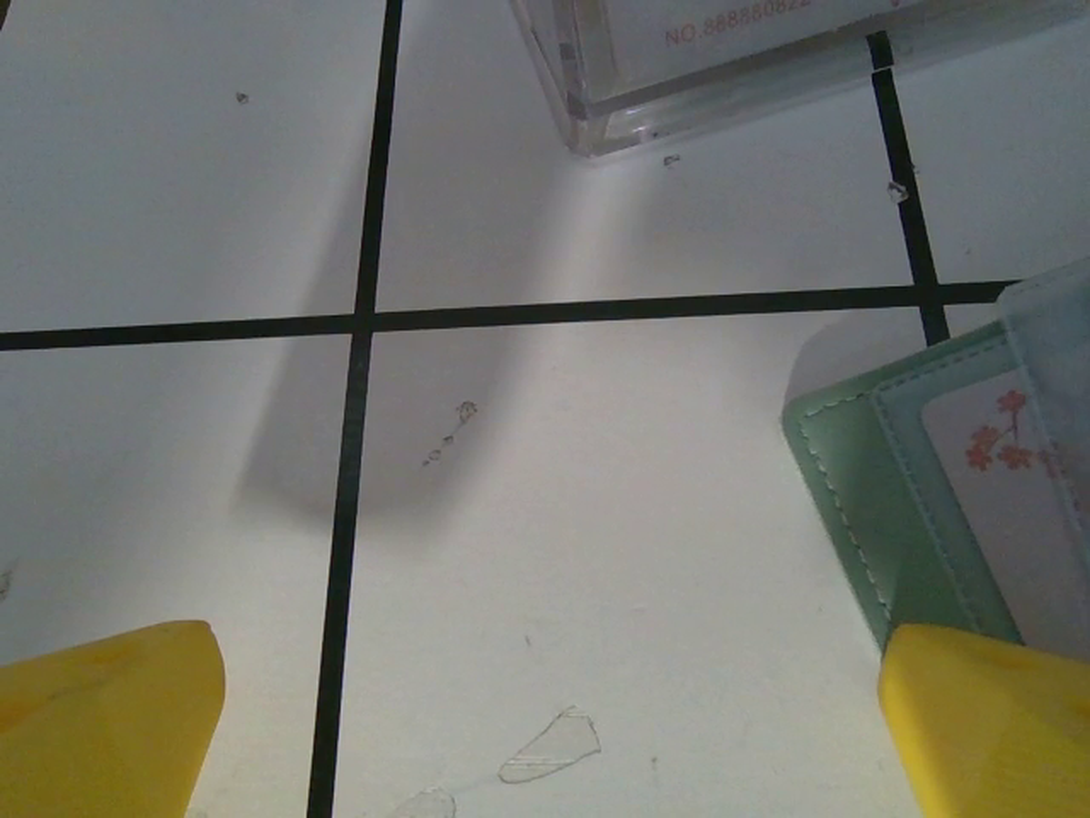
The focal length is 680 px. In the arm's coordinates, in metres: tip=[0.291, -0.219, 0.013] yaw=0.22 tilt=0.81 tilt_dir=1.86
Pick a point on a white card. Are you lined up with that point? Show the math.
White card: at (981, 430)
Spot straight below the gripper: (555, 657)
Gap right in the image ≈ 0.065 m
Gap up in the image ≈ 0.033 m
Image right, in the arm's axes = (cos(yaw), sin(yaw)) = (cos(0.22), sin(0.22)) = (0.976, 0.218)
Image up, in the arm's axes = (-sin(yaw), cos(yaw)) = (-0.218, 0.976)
Move = gap right · image right + gap up · image up = 0.065 · (0.976, 0.218) + 0.033 · (-0.218, 0.976) = (0.056, 0.046) m
New position = tip + move = (0.291, -0.219) + (0.056, 0.046) = (0.347, -0.173) m
Distance to move = √(0.056² + 0.046²) = 0.072 m
Lined up (within 0.02 m)? 0.072 ≥ 0.02, so no
